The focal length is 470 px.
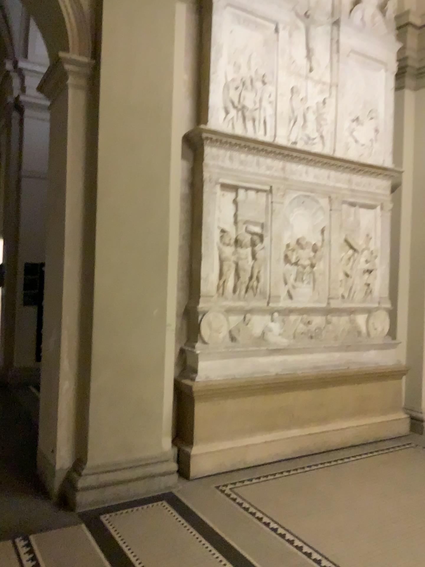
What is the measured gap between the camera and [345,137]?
4.98 m

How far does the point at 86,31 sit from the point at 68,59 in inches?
9.5

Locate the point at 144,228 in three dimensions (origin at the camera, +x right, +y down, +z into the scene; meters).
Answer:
(-0.52, -0.38, 3.62)

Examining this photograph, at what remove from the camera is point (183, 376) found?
404cm

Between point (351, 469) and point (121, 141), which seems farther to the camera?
point (351, 469)

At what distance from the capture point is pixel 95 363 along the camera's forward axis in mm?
3436

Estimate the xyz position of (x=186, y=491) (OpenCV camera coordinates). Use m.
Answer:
(-0.19, 1.60, 3.53)

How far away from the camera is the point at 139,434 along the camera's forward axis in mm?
3596

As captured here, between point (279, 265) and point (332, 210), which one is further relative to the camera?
point (332, 210)

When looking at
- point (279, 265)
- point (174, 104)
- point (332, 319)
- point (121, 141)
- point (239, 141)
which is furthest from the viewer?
point (332, 319)

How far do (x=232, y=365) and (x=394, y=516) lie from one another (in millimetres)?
1641

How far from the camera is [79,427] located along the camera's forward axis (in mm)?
3486

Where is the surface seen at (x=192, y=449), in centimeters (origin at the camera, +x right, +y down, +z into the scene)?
(-16, 141, 387)

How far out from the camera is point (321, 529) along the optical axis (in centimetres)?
307

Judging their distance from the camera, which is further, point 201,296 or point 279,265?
point 279,265

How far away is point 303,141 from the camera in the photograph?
4.66m

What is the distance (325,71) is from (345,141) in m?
0.74

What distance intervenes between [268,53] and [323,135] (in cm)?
96

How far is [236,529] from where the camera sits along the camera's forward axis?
3035 mm

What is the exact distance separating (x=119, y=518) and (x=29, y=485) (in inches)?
37.1

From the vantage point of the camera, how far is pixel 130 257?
140 inches

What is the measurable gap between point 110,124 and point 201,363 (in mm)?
2032

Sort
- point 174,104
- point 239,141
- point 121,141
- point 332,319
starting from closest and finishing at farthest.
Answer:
point 121,141 < point 174,104 < point 239,141 < point 332,319
